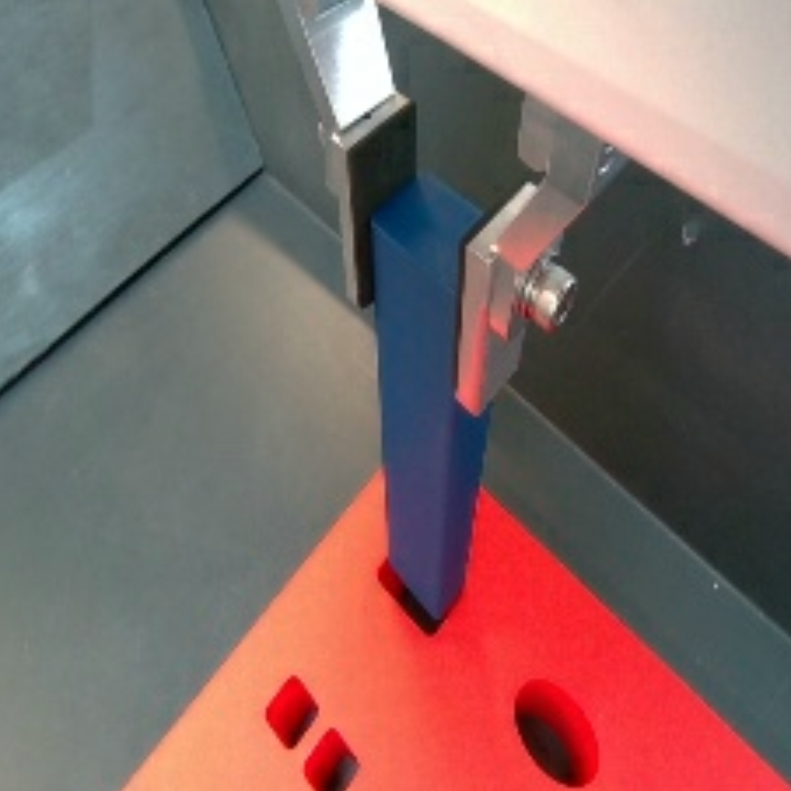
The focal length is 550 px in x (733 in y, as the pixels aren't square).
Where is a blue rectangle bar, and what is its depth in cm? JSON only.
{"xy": [432, 453], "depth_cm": 16.8}
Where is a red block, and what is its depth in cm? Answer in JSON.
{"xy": [285, 789], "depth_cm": 22.0}
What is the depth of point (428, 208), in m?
0.14
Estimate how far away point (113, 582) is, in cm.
31.4
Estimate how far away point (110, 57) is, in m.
0.40
